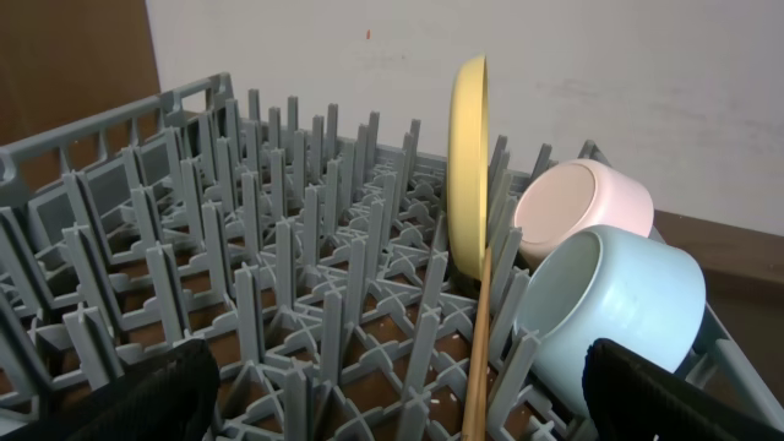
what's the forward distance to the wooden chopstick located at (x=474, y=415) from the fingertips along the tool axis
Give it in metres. 0.081 m
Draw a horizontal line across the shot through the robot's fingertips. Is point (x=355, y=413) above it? No
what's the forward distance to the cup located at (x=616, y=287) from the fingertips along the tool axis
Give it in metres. 0.098 m
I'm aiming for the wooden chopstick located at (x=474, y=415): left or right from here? Right
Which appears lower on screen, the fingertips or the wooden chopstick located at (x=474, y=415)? The wooden chopstick located at (x=474, y=415)
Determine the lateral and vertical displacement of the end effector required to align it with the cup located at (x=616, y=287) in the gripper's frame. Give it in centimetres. Right: 11.5 cm; down: 4.8 cm
